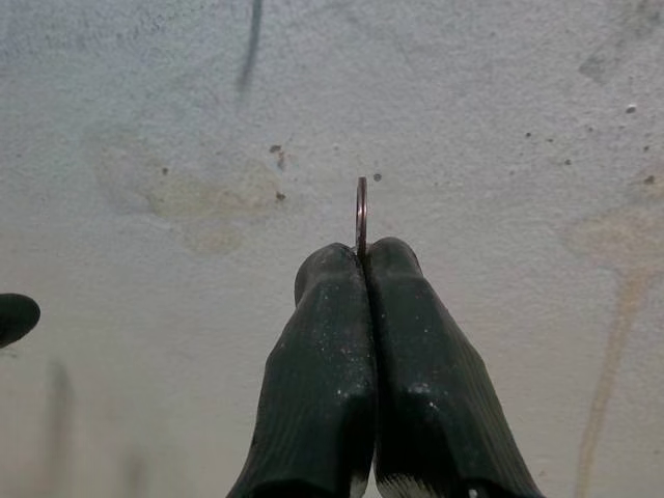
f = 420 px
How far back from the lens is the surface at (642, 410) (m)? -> Its depth is about 0.217 metres.
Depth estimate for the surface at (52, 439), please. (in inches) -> Its depth is about 14.7 inches.
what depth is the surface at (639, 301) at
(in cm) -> Roughly 19.2 centimetres from the viewpoint.
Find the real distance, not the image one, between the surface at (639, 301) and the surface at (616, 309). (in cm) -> They're about 1.0 centimetres apart.
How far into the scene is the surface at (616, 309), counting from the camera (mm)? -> 196 millimetres.
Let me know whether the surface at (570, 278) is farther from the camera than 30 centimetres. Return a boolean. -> false
